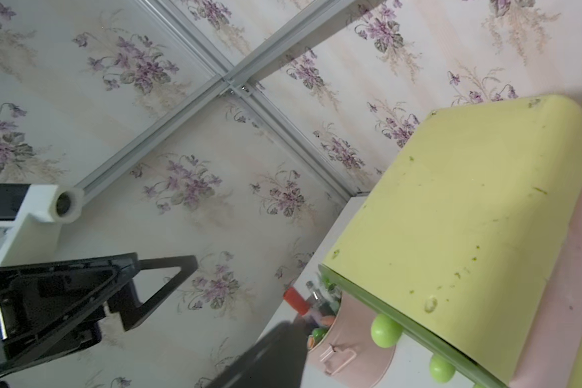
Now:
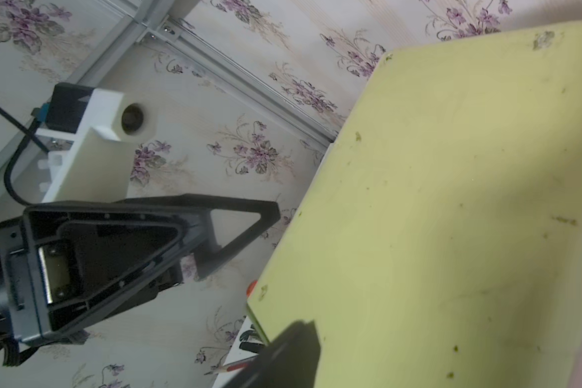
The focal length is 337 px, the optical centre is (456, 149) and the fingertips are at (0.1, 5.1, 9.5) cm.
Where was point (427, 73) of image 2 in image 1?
[460, 124]
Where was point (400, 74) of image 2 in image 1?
[441, 123]
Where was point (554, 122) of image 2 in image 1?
[538, 142]
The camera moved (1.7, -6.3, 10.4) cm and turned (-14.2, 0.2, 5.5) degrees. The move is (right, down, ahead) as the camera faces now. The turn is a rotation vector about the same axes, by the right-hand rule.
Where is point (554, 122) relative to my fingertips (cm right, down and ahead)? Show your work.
In image 1: (538, 142)
Lens distortion: small
Corrected for the turn = (538, 142) rotated by (14.2, -0.2, -5.5) degrees = (535, 48)
Parallax in y = 48 - 122 = -74 px
Pixels from centre = 48 - 149 = -101 px
Depth = (focal length · move down - pixels from centre · move ahead) / parallax = (337 · (-6.3) - (-101) · 10.4) / (-74) = (-2123.1 - (-1050.4)) / (-74) = -1072.7 / (-74) = 14.5 cm
Right of the camera = (x - centre x) · depth / focal length = (554 - 456) · 14.5 / 337 = 4.2 cm
Down from the camera = (y - centre y) · depth / focal length = (122 - 149) · 14.5 / 337 = -1.2 cm
Offset = (right, down, depth) - fingertips = (4.2, -1.2, 14.5) - (0.1, 5.1, 9.5) = (4.1, -6.3, 5.0) cm
Is that point where the fingertips would close? no
